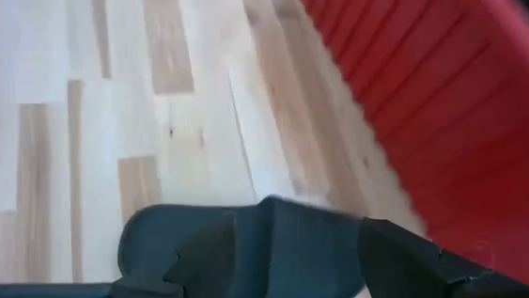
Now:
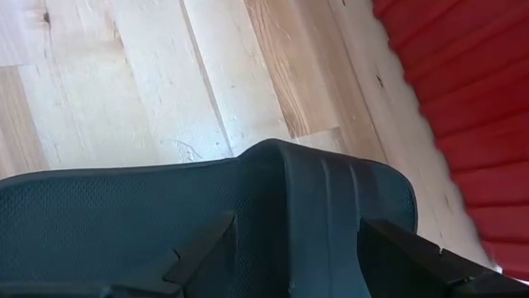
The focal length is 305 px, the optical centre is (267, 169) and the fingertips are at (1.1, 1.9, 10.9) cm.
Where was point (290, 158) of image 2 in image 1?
[278, 206]
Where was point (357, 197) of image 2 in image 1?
[319, 233]
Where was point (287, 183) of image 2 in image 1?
[274, 222]
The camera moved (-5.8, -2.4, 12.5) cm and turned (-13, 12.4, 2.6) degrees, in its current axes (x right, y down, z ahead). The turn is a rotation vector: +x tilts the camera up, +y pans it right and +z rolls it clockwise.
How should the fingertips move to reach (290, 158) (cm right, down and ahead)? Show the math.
Same point in image 1: (278, 206)
Lens distortion: small
With the camera's turn undone = (278, 206) rotated by (13, -12.4, -2.6) degrees = (211, 137)
Disparity in x = 211 - 290 = -79 px
Pixels from centre = 211 - 267 = -56 px
Depth = (focal length * move right - pixels from centre * move ahead) / disparity = (305 * (-5.8) - (-56) * 12.5) / (-79) = (-1769 - (-700)) / (-79) = -1069 / (-79) = 13.5 cm
Right of the camera = (x - centre x) * depth / focal length = (290 - 267) * 13.5 / 305 = 1.0 cm
Down from the camera = (y - centre y) * depth / focal length = (158 - 169) * 13.5 / 305 = -0.5 cm
Offset = (right, down, depth) - fingertips = (1.0, -0.5, 13.5) - (1.1, 1.9, 10.9) = (-0.1, -2.4, 2.6) cm
Would closing now pinch that exact spot? no
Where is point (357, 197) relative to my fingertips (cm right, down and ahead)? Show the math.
Same point in image 1: (319, 233)
Lens distortion: small
With the camera's turn undone = (319, 233) rotated by (13, -12.4, -2.6) degrees = (253, 161)
Disparity in x = 253 - 357 = -104 px
Pixels from centre = 253 - 267 = -14 px
Depth = (focal length * move right - pixels from centre * move ahead) / disparity = (305 * (-5.8) - (-14) * 12.5) / (-104) = (-1769 - (-175)) / (-104) = -1594 / (-104) = 15.3 cm
Right of the camera = (x - centre x) * depth / focal length = (357 - 267) * 15.3 / 305 = 4.5 cm
Down from the camera = (y - centre y) * depth / focal length = (197 - 169) * 15.3 / 305 = 1.4 cm
Offset = (right, down, depth) - fingertips = (4.5, 1.4, 15.3) - (1.1, 1.9, 10.9) = (3.4, -0.5, 4.4) cm
Would closing now pinch that exact spot? no
